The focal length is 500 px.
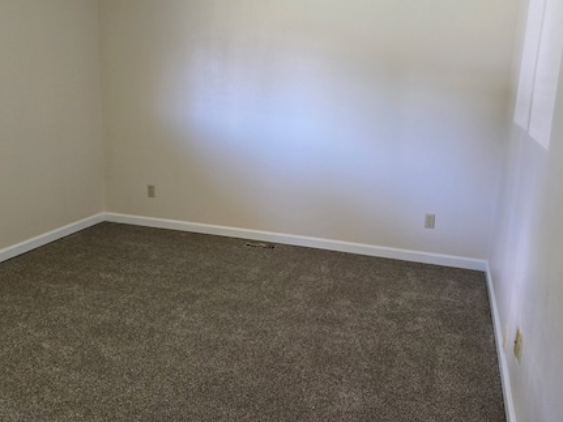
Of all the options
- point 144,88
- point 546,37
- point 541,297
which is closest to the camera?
point 541,297

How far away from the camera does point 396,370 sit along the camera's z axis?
8.05 feet

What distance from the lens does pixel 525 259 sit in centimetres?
214

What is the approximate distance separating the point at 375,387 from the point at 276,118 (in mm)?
2331

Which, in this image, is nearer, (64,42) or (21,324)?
(21,324)

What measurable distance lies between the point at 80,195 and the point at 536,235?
12.0 ft

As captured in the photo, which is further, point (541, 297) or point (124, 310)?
point (124, 310)

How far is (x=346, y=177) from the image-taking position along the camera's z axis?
394 cm

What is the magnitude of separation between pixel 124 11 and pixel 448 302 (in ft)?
11.3

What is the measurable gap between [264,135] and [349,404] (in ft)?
7.91

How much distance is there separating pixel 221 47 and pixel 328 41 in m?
0.89

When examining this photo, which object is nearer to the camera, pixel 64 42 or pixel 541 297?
pixel 541 297

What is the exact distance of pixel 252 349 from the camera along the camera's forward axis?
2585 millimetres

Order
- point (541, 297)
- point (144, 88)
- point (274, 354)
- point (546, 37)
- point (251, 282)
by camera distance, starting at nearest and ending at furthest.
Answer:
point (541, 297) < point (546, 37) < point (274, 354) < point (251, 282) < point (144, 88)

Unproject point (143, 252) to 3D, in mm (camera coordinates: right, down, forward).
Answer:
(-1091, 327, 3889)

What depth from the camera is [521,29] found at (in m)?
3.05

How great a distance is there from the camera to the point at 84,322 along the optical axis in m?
2.78

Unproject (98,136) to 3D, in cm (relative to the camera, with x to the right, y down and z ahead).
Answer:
(-167, -68, 446)

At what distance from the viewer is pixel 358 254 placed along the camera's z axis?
4029mm

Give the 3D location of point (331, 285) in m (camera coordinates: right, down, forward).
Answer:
(0.33, 0.50, 3.40)

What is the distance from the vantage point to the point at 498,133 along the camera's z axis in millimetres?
3552

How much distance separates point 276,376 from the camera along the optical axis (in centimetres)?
236

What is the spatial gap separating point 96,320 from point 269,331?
99cm
